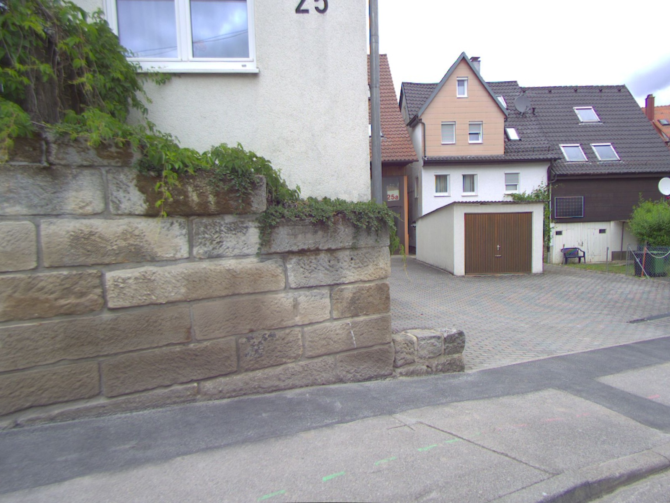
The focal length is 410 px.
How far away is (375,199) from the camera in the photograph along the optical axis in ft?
14.3

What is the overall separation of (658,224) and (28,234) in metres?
20.1

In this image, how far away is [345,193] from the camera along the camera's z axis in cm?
422

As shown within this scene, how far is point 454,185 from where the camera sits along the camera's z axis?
21999mm

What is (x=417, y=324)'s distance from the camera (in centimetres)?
747

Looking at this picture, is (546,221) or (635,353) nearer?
(635,353)

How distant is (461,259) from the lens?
48.0 ft

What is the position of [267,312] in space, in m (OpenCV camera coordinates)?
(-0.58, 0.50, 3.52)

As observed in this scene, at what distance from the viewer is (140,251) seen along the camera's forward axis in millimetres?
3061

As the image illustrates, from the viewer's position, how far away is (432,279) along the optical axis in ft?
43.8

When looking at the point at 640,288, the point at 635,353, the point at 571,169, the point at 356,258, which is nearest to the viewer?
the point at 356,258

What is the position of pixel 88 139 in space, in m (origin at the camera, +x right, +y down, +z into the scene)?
(-1.63, -0.71, 2.72)

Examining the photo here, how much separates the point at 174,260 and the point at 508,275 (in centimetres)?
1278

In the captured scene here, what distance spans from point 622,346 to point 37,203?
712cm

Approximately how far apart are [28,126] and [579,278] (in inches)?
570

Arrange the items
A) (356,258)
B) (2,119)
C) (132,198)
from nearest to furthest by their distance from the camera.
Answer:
(2,119)
(132,198)
(356,258)

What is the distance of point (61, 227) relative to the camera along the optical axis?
2798 mm

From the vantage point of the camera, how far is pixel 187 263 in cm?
322

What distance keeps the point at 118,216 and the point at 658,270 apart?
61.9 ft

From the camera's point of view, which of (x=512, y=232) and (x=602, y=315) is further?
(x=512, y=232)

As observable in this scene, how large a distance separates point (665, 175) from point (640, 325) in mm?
17238

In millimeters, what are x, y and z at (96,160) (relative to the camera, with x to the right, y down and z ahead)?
(-1668, -612, 2881)

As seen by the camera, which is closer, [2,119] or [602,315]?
[2,119]
